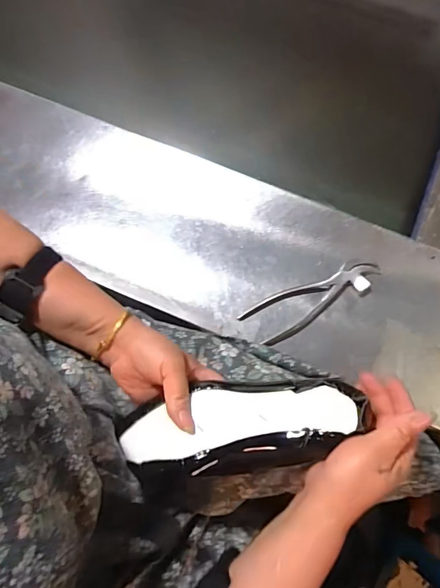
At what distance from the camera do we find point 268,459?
1.378 ft

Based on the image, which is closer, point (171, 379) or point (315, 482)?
point (315, 482)

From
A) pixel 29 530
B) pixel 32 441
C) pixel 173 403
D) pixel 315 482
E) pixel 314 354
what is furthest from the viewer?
pixel 314 354

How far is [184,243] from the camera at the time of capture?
1.929ft

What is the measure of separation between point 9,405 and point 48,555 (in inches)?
3.65

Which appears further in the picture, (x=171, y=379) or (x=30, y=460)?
(x=171, y=379)

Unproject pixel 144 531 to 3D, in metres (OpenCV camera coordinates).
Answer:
(-0.072, 0.226, 0.408)

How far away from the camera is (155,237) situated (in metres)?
0.593

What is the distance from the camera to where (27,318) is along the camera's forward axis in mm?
424

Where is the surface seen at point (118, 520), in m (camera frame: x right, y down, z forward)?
(-0.092, 0.205, 0.390)

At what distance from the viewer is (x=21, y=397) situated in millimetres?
283

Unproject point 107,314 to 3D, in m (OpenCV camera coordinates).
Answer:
(-0.112, 0.020, 0.429)

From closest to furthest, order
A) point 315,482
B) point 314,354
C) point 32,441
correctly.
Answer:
point 32,441 → point 315,482 → point 314,354

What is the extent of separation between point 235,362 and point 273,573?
0.219 m

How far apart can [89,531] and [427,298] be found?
0.470 m

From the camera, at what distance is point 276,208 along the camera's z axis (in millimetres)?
591

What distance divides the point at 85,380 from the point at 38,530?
0.185 meters

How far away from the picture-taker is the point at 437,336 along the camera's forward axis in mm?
550

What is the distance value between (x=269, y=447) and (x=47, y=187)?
0.465 metres

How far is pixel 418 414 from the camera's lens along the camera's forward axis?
0.360 meters

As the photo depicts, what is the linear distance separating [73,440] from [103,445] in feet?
0.289

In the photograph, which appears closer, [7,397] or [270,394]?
[7,397]

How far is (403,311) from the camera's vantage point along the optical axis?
56.0 centimetres
